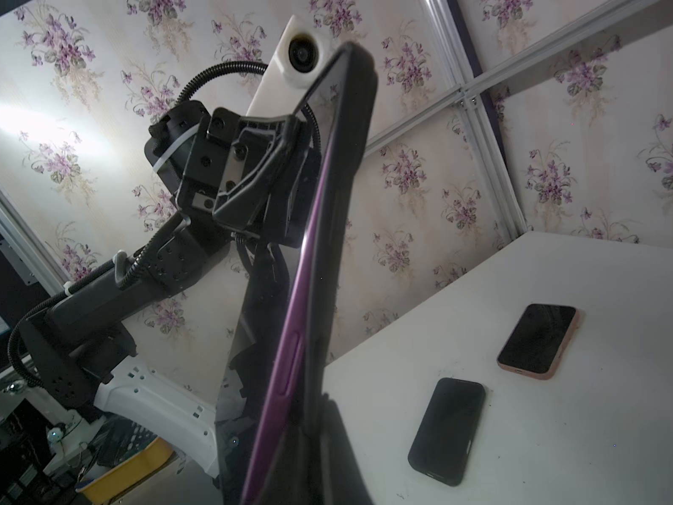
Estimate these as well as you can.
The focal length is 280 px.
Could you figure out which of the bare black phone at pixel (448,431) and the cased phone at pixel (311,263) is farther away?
bare black phone
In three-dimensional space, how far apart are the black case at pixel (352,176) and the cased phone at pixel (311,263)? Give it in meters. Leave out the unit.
0.03
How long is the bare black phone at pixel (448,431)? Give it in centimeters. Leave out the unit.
15
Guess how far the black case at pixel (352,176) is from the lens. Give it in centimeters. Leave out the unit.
9
